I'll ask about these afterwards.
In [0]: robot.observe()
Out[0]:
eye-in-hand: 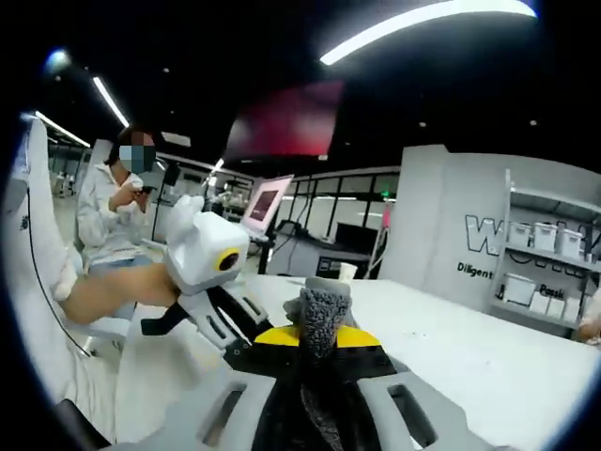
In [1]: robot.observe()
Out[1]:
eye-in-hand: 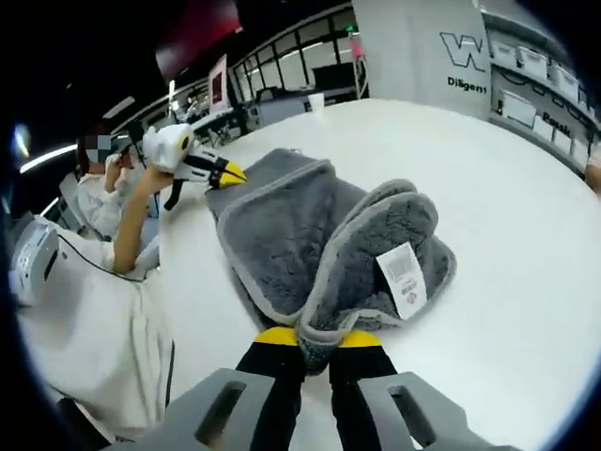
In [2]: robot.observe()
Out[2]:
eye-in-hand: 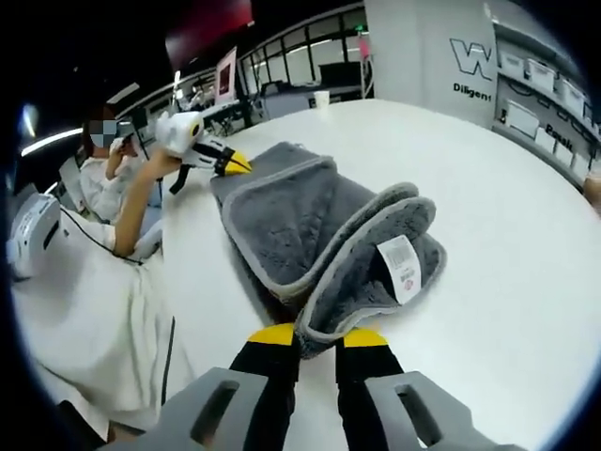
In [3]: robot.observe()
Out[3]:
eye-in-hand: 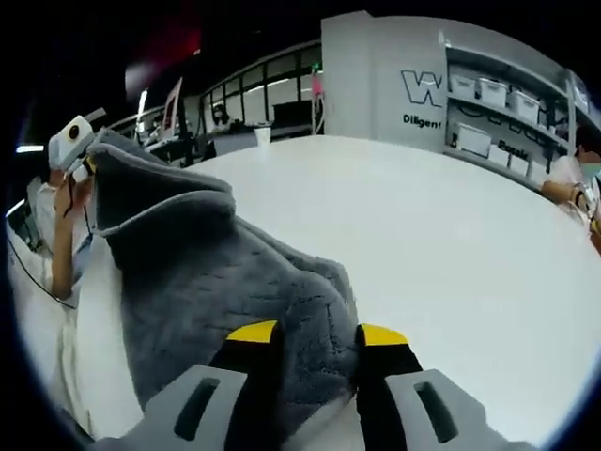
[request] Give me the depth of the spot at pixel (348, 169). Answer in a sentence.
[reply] The z-distance from the camera to the spot at pixel (348, 169) is 0.43 m.
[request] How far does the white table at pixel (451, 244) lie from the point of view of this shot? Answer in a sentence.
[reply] From the viewpoint of this photo, the white table at pixel (451, 244) is 0.19 m away.
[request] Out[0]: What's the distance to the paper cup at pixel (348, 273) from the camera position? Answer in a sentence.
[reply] The paper cup at pixel (348, 273) appears at a camera distance of 0.82 m.
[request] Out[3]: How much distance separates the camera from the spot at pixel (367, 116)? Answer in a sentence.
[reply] The depth of the spot at pixel (367, 116) is 2.18 m.
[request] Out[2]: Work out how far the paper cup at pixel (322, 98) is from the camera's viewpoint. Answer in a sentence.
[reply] The paper cup at pixel (322, 98) lies at roughly 0.74 m from the camera.
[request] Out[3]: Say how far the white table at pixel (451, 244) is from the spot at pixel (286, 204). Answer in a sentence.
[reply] Measured in 3D, the distance from the white table at pixel (451, 244) to the spot at pixel (286, 204) is 0.22 m.
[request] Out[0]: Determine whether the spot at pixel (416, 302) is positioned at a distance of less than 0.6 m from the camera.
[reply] no
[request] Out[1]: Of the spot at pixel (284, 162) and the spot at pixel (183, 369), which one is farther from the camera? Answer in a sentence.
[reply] Between the spot at pixel (183, 369) and the spot at pixel (284, 162), the one lying at greater depth is the spot at pixel (284, 162).
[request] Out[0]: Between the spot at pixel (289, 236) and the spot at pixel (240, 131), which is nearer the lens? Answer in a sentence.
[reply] The spot at pixel (240, 131) and the spot at pixel (289, 236) differ in depth, and the closer of them is the spot at pixel (240, 131).
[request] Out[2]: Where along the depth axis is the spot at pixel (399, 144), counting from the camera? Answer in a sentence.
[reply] The spot at pixel (399, 144) is at a depth of 0.39 m.
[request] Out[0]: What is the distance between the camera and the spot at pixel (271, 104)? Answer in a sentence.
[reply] From the lens, the spot at pixel (271, 104) is about 0.74 m away.
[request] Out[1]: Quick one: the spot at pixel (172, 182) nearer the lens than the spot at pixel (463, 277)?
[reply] no
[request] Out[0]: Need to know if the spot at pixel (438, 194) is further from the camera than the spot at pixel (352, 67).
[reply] yes
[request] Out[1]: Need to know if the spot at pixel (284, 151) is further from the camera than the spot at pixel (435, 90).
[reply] no
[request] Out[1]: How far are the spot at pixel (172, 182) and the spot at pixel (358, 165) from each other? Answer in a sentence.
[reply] In the real scene, the spot at pixel (172, 182) and the spot at pixel (358, 165) are separated by 0.34 m, point to point.
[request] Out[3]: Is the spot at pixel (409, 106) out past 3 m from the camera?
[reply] no
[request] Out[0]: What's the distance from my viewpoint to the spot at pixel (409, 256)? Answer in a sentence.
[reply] The estimated depth of the spot at pixel (409, 256) from the camera is 2.52 m.
